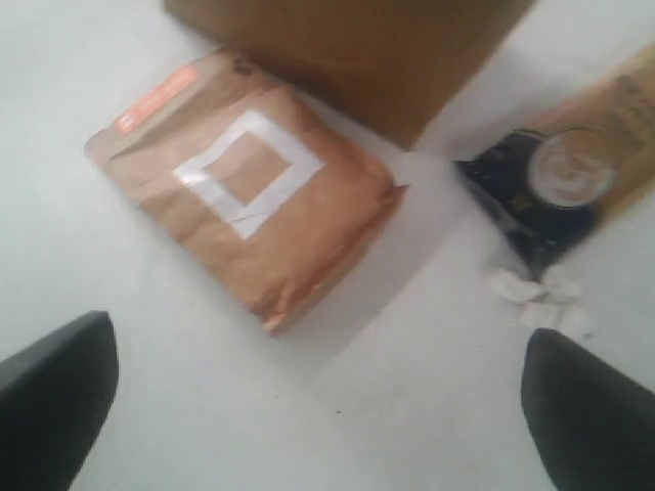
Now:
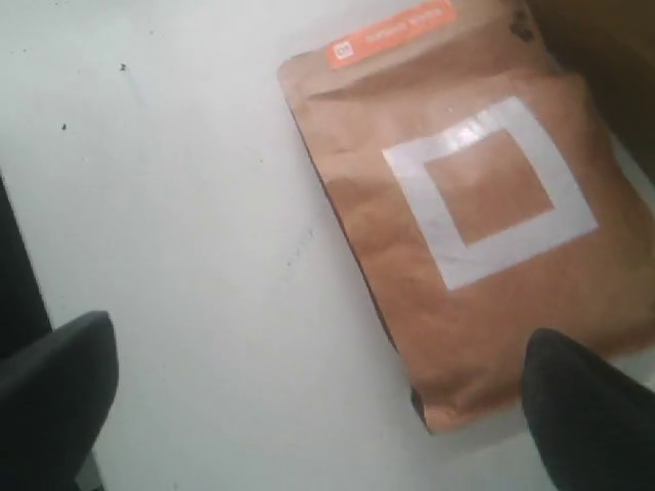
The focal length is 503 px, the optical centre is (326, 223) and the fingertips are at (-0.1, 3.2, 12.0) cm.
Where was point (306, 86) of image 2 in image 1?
[107, 152]
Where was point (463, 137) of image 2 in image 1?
[223, 144]
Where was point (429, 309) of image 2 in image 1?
[237, 257]
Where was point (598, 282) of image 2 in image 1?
[337, 197]
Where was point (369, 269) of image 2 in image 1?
[190, 249]
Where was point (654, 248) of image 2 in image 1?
[365, 164]
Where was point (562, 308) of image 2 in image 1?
[321, 221]
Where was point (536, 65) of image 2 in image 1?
[259, 87]
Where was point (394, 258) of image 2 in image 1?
[203, 235]
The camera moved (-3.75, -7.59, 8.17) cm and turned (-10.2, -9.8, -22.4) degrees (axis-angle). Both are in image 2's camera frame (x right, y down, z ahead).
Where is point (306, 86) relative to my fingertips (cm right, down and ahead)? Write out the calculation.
Same point in image 1: (107, 152)
Lens distortion: small
With the camera's turn undone = (107, 152) rotated by (10.2, 9.8, 22.4) degrees = (252, 2)
Shift in y = 2 − 86 = -84 px
Pixels from centre = 2 − 223 = -221 px
Depth = (focal length × move down − pixels from centre × move ahead) / shift = (503 × (-7.59) − (-221) × 8.17) / (-84) = (-3817.77 − (-1805.57)) / (-84) = -2012.2 / (-84) = 24.0 cm
Right of the camera = (x − centre x) × depth / focal length = (306 − 326) × 24.0 / 503 = -1.0 cm
Down from the camera = (y − centre y) × depth / focal length = (86 − 223) × 24.0 / 503 = -6.5 cm
From the fingertips = (right, down, depth) − fingertips = (-1.0, -6.5, 24.0) − (-0.1, 3.2, 12.0) = (-0.9, -9.7, 12.0) cm
Between the fingers? no
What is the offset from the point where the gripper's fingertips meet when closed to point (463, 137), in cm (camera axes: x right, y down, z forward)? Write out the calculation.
Same point in image 1: (223, 144)
Lens distortion: small
With the camera's turn undone = (223, 144) rotated by (10.2, 9.8, 22.4) degrees = (362, 34)
Shift in y = 34 − 137 = -103 px
Pixels from centre = 34 − 223 = -189 px
Depth = (focal length × move down − pixels from centre × move ahead) / shift = (503 × (-7.59) − (-189) × 8.17) / (-103) = (-3817.77 − (-1544.13)) / (-103) = -2273.64 / (-103) = 22.1 cm
Right of the camera = (x − centre x) × depth / focal length = (463 − 326) × 22.1 / 503 = 6.0 cm
Down from the camera = (y − centre y) × depth / focal length = (137 − 223) × 22.1 / 503 = -3.8 cm
From the fingertips = (right, down, depth) − fingertips = (6.0, -3.8, 22.1) − (-0.1, 3.2, 12.0) = (6.1, -7.0, 10.1) cm
Between the fingers? no
